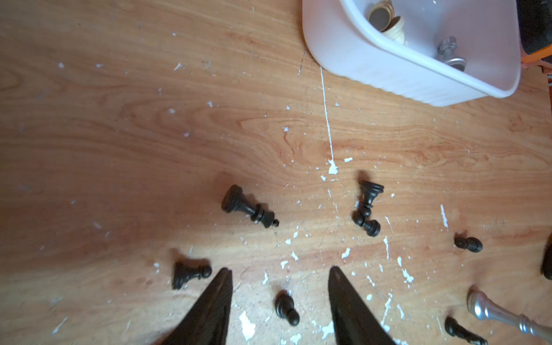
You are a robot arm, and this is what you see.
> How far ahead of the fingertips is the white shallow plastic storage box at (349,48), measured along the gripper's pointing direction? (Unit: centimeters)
10.8
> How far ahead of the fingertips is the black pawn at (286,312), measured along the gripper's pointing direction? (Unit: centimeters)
2.2
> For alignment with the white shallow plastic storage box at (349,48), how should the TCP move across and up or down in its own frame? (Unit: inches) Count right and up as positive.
2.1, 3.8
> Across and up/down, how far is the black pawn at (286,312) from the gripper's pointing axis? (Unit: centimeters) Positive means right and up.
0.5, -6.9
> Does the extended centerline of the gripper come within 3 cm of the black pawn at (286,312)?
no
